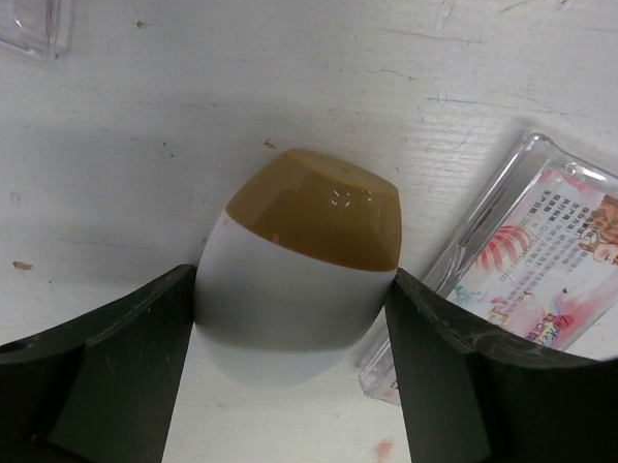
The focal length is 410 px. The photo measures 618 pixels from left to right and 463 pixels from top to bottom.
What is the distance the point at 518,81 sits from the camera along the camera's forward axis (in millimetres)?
115

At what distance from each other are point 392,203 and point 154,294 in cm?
7.4

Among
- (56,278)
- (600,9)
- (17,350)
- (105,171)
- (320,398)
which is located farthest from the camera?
(320,398)

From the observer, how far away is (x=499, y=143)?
0.124m

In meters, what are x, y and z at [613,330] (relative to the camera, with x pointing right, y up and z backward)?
(0.123, -0.040, -0.164)

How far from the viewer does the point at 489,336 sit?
0.083 m

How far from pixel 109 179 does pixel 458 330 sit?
11.4 centimetres

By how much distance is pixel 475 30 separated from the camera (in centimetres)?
10.8

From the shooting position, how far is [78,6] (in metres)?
0.106

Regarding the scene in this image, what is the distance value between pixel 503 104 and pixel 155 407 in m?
0.131

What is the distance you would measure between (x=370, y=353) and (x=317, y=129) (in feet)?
0.315

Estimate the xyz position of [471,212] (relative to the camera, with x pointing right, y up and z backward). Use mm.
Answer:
(54, 6, -134)

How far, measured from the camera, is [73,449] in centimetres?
7.3

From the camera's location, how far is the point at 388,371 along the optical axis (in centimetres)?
16.0

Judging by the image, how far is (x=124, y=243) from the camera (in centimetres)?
14.5

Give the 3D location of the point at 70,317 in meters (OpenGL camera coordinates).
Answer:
(-0.097, -0.035, -0.164)

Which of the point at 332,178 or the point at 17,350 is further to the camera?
the point at 332,178

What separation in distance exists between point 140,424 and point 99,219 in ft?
0.238

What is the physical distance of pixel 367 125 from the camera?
12.2 centimetres

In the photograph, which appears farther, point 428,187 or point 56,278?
point 56,278

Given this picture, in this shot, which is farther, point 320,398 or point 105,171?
point 320,398

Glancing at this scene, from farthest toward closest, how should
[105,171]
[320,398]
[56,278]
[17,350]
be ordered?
[320,398], [56,278], [105,171], [17,350]

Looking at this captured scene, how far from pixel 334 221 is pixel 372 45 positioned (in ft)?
0.162
